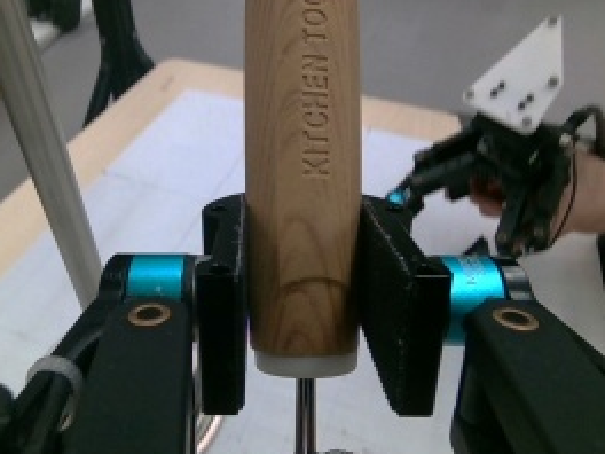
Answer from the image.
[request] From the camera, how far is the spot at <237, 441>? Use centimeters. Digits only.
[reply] 34.4
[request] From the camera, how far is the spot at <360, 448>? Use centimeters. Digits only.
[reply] 35.0
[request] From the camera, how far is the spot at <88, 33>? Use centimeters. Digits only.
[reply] 214.0
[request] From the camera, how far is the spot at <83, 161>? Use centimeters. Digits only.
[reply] 55.0
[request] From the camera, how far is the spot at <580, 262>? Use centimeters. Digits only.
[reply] 49.2
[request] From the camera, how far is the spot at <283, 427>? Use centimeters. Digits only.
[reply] 35.4
